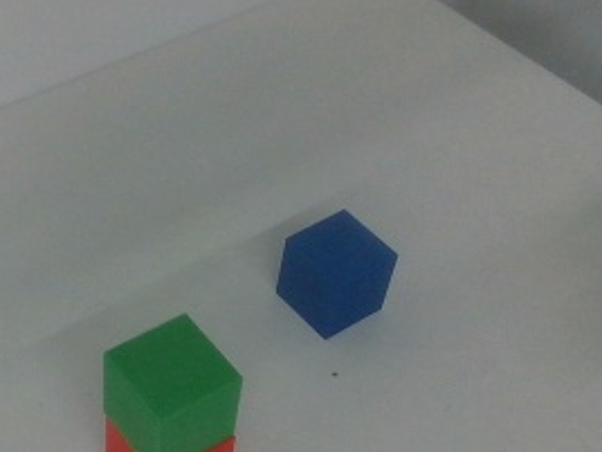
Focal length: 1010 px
What horizontal direction, left or right, takes the green cube at pixel x=171, y=378 to the blue cube at pixel x=335, y=268 in this picture?
a: right
b: left
Answer: a
Does the blue cube at pixel x=335, y=268 measure more than 4.5 inches in width?
a: No
b: Yes
Answer: a
Assuming the green cube at pixel x=171, y=378 stays put, should the blue cube at pixel x=335, y=268 be carried down or up in the picture to reach it?
a: down
b: up
Answer: a
